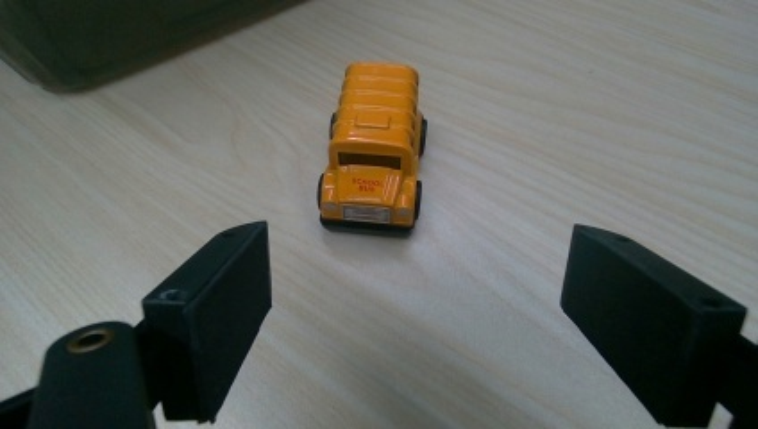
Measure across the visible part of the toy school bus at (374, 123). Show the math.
Physical size ≈ 6.5 cm
Edges: (366, 224), (379, 63)
Size in pixels = √((379 − 366)² + (224 − 63)²) = 162 px
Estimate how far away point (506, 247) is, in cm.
15.5
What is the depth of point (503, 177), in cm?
17.2
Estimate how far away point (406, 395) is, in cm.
12.9
